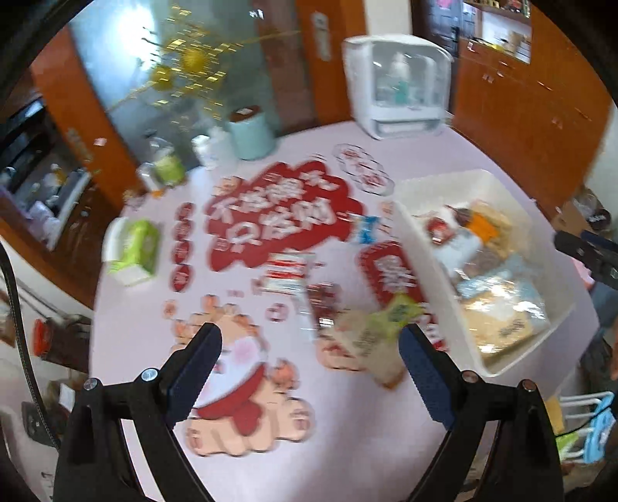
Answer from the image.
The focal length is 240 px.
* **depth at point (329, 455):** 23.8 cm
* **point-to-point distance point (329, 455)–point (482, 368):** 22.1 cm
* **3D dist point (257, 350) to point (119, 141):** 70.8 cm
